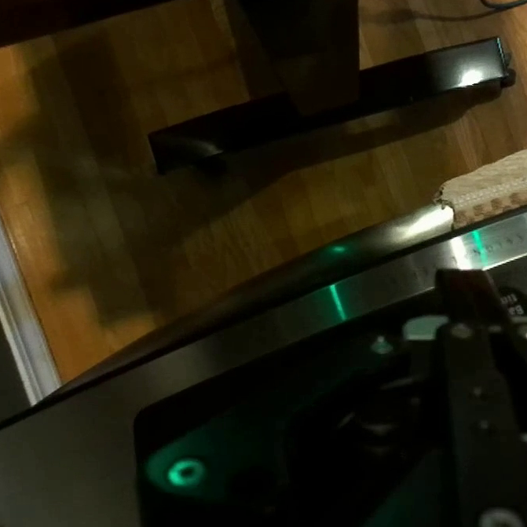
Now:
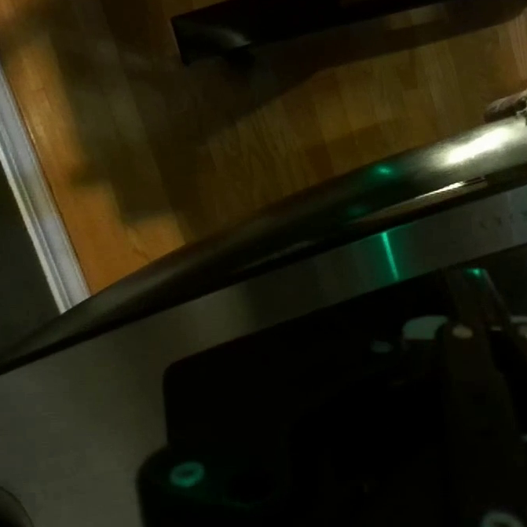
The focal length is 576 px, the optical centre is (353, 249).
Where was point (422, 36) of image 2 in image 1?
[377, 138]
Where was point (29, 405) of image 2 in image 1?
[22, 454]
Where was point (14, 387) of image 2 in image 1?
[9, 440]
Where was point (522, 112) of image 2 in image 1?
[438, 200]
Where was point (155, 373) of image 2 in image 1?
[127, 419]
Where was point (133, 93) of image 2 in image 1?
[112, 202]
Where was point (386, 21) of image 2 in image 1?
[343, 127]
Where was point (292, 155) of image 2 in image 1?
[263, 250]
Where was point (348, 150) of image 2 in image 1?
[315, 243]
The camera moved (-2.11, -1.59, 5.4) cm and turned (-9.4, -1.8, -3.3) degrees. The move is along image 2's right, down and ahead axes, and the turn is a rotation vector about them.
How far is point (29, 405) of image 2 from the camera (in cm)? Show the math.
Match in image 1: (22, 454)
Lens distortion: small
With the camera's turn undone = (22, 454) rotated by (9.4, 1.8, 3.3) degrees = (50, 333)
Shift in y = 333 − 405 = -72 px
Pixels from centre = 333 − 249 = 84 px
Depth = (focal length × move down − pixels from centre × move ahead) ÷ shift = (576 × (-1.59) − 84 × 5.4) ÷ (-72) = (-915.84 − 453.6) ÷ (-72) = -1369.44 ÷ (-72) = 19.0 cm
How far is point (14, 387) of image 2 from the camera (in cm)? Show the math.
Match in image 1: (9, 440)
Lens distortion: small
With the camera's turn undone = (9, 440) rotated by (9.4, 1.8, 3.3) degrees = (38, 319)
Shift in y = 319 − 387 = -68 px
Pixels from centre = 319 − 249 = 70 px
Depth = (focal length × move down − pixels from centre × move ahead) ÷ shift = (576 × (-1.59) − 70 × 5.4) ÷ (-68) = (-915.84 − 378) ÷ (-68) = -1293.84 ÷ (-68) = 19.0 cm
